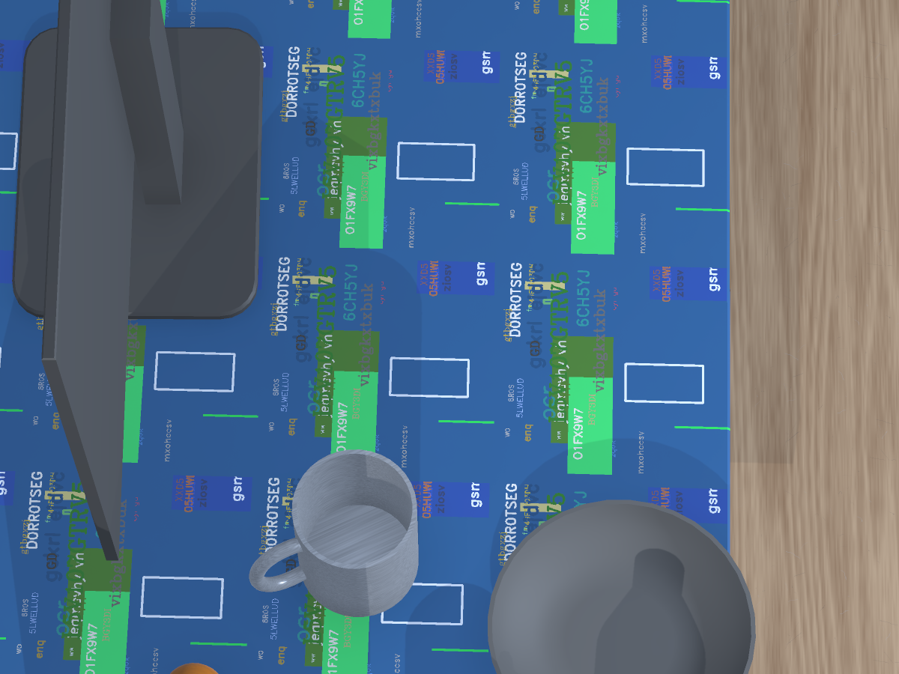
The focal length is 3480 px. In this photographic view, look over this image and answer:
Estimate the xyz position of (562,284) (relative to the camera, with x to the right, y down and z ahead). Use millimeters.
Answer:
(79, -37, 2416)

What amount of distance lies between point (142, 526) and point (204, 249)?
0.664 feet

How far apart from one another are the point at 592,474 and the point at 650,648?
12.9cm

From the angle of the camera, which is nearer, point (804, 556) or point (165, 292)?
point (165, 292)

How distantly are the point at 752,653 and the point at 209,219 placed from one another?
0.49 meters

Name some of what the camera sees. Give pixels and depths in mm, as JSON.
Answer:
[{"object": "mug", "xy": [349, 529], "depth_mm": 2350}]

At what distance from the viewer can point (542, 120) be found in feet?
8.07

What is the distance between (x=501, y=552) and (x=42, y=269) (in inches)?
14.80

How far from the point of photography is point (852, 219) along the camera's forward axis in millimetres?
3200

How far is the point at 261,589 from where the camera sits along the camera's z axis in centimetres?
229.0

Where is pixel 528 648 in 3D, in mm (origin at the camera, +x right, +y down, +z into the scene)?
(53, 207, 2314)

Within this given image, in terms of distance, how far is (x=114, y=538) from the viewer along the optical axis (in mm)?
2235

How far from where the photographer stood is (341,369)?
2394mm

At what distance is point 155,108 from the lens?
2.27 metres

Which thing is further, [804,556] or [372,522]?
[804,556]

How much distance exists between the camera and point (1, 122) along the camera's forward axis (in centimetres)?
245.9

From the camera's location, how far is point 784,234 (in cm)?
319.5

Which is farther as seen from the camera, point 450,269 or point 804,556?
point 804,556
